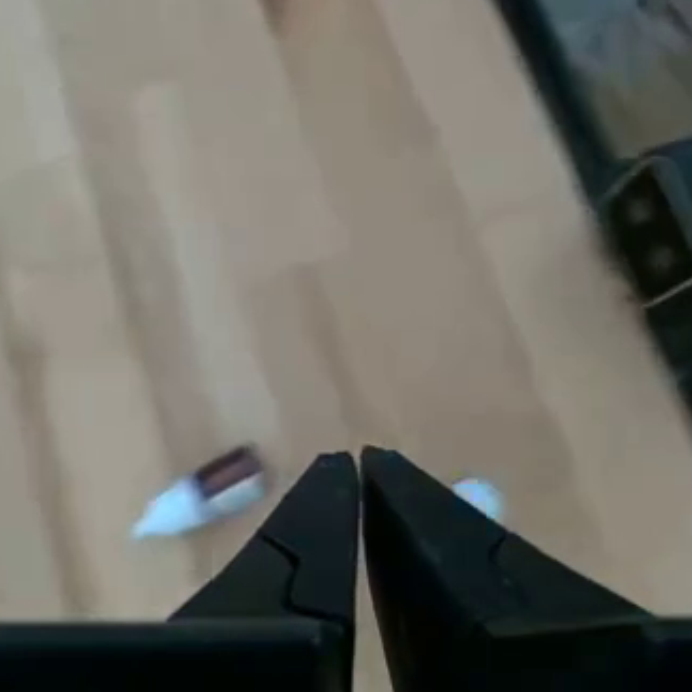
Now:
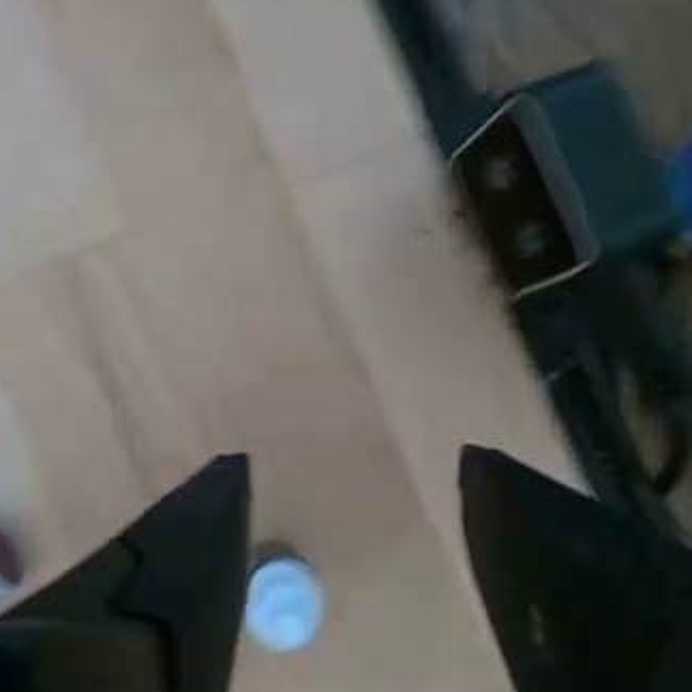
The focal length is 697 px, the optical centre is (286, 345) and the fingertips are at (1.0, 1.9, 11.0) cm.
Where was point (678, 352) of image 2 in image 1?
out of view
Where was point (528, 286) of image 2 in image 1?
[659, 295]
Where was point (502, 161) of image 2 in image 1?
[641, 201]
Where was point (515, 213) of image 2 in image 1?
[650, 239]
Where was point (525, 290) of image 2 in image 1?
[658, 299]
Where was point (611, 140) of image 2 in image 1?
out of view
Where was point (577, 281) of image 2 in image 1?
out of view
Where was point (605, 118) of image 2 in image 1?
out of view
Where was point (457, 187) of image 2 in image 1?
[604, 228]
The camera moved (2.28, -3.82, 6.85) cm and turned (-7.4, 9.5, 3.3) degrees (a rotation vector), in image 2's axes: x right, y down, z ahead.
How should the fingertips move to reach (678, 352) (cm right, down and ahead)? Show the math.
Match in image 1: out of view, so can't triangulate
Estimated depth ≈ 16.0 cm
Right of the camera = (x - centre x) · depth / focal length = (678 - 286) · 16.0 / 697 = 9.0 cm
Down from the camera = (y - centre y) · depth / focal length = (352 - 345) · 16.0 / 697 = 0.2 cm
Offset = (right, down, depth) - fingertips = (9.0, 0.2, 16.0) - (1.0, 1.9, 11.0) = (8.0, -1.7, 5.0) cm
Between the fingers? no
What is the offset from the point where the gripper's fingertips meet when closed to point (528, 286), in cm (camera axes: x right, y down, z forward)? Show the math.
Match in image 1: (659, 295)
Lens distortion: small
Corrected for the turn = (659, 295) rotated by (7.4, -9.5, -3.3) degrees = (521, 193)
Disparity in y = 193 - 286 = -93 px
Pixels from centre = 193 - 345 = -152 px
Depth = (focal length · move down - pixels from centre · move ahead) / disparity = (697 · (-3.82) - (-152) · 6.85) / (-93) = (-2662.54 - (-1041.2)) / (-93) = -1621.34 / (-93) = 17.4 cm
Right of the camera = (x - centre x) · depth / focal length = (528 - 286) · 17.4 / 697 = 6.0 cm
Down from the camera = (y - centre y) · depth / focal length = (286 - 345) · 17.4 / 697 = -1.5 cm
Offset = (right, down, depth) - fingertips = (6.0, -1.5, 17.4) - (1.0, 1.9, 11.0) = (5.0, -3.4, 6.4) cm
Between the fingers? no
